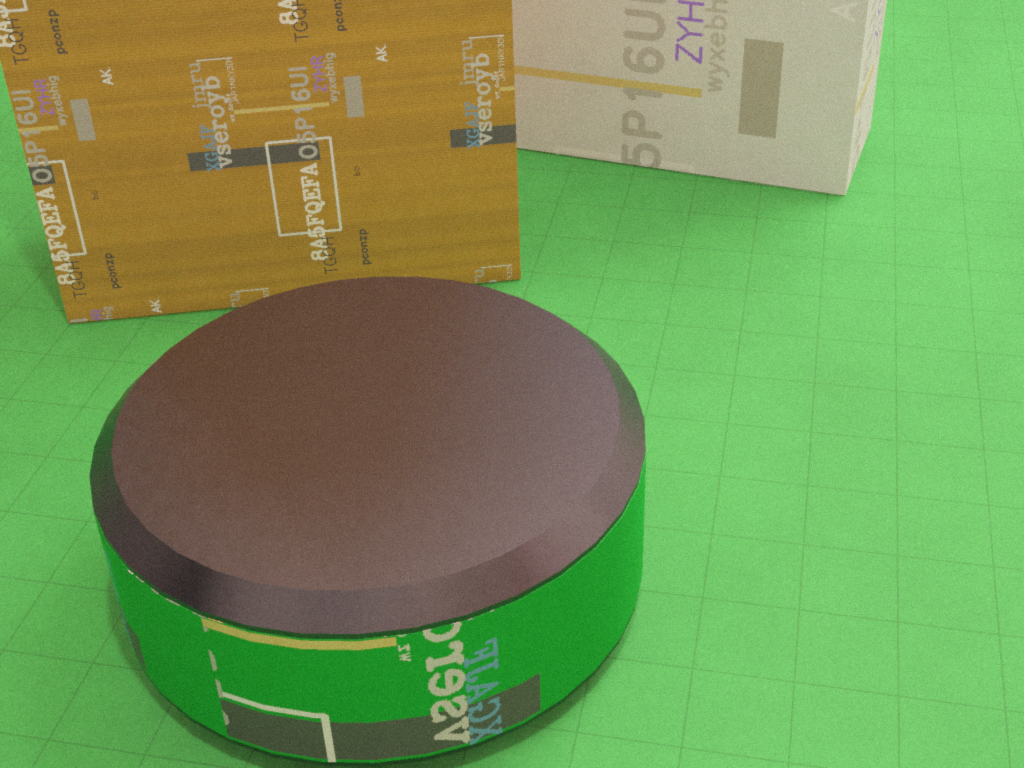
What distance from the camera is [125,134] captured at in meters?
0.281

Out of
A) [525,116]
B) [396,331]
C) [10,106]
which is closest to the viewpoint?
[396,331]

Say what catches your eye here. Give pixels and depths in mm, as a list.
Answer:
- can [374,518]: 201 mm

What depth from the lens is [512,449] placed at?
21.2cm

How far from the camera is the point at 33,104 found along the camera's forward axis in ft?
0.901

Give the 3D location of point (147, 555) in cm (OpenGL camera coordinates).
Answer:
(-5.0, -2.4, -19.9)

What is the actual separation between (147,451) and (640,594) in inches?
3.23

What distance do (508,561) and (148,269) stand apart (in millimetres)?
137

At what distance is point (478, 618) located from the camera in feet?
0.630

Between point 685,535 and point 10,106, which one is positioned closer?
point 685,535

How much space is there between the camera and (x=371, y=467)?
0.210 metres

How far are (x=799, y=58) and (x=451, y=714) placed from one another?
184 millimetres

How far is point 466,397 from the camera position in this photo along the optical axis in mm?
222

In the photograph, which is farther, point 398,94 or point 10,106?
point 10,106

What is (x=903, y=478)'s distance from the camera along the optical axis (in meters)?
0.257

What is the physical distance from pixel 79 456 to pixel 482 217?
0.095 metres

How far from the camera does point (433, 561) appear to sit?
193 mm

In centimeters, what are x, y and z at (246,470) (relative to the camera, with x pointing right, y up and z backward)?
(-3.9, -1.3, -21.0)
